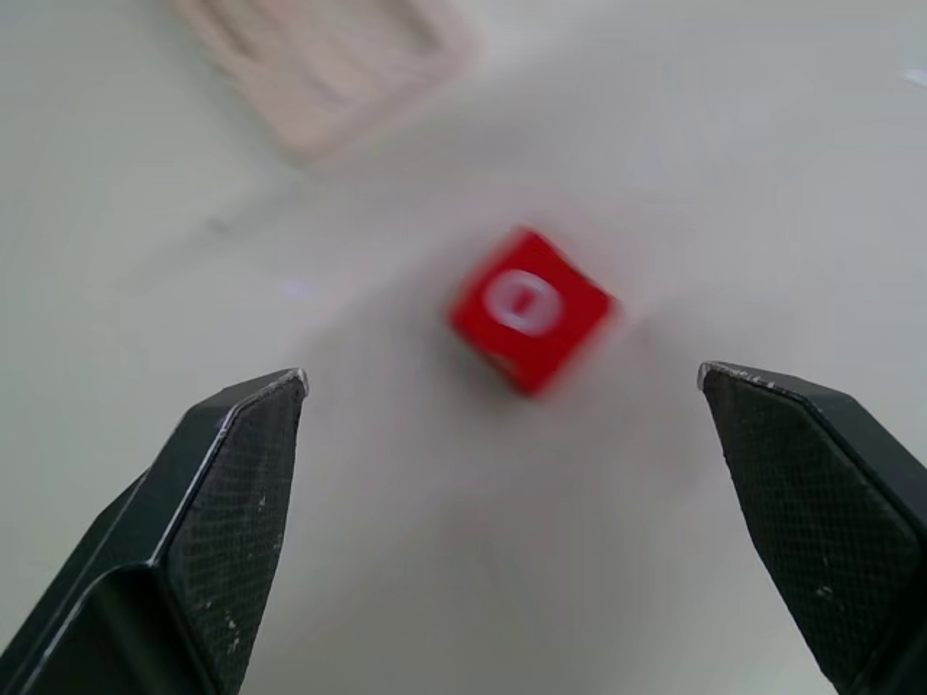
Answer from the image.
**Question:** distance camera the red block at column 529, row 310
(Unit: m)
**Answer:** The depth is 0.122 m.

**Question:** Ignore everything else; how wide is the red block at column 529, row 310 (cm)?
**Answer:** I'd put it at 2.7 cm.

